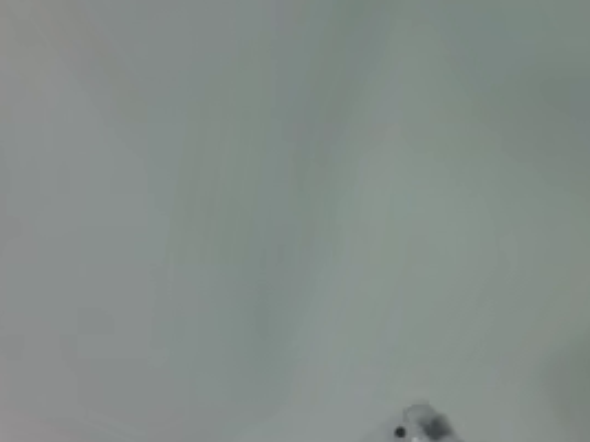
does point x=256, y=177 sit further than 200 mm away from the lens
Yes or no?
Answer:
Yes
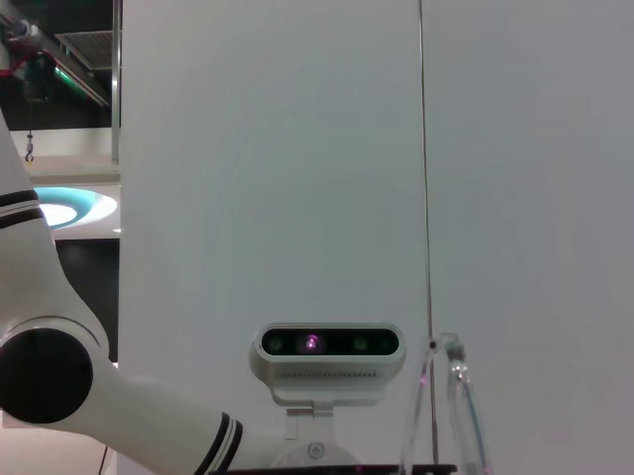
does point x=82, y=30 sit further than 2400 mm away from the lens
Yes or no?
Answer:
Yes
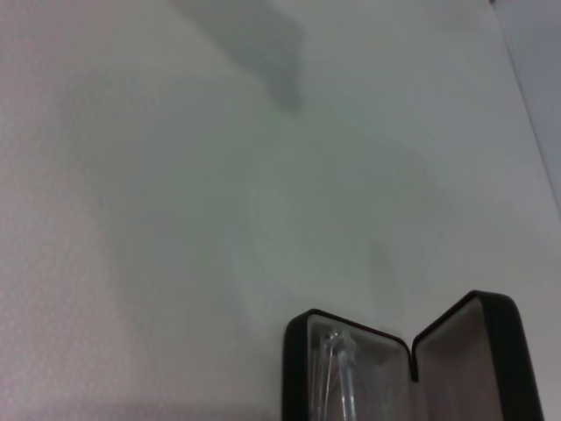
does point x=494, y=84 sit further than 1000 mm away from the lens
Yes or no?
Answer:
No
